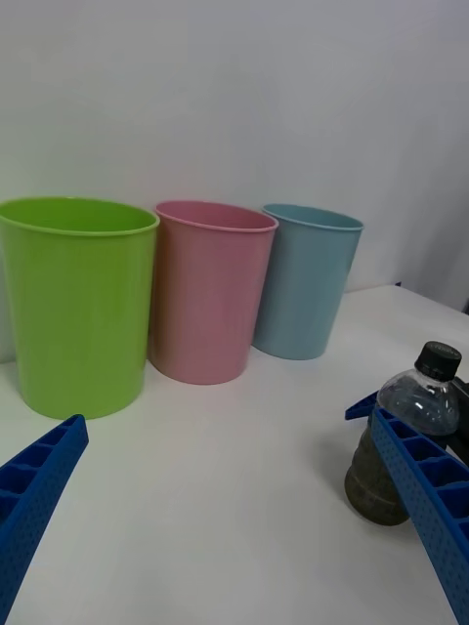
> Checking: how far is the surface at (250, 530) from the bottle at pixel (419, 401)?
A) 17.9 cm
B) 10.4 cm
A
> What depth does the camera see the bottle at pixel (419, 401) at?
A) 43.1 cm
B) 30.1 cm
B
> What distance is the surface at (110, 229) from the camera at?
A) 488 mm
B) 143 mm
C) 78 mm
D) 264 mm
A
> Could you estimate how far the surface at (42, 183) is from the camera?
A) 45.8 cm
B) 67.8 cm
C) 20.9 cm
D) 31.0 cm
A
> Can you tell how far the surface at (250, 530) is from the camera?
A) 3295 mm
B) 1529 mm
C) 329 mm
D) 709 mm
C
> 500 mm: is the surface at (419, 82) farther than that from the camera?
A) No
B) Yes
B
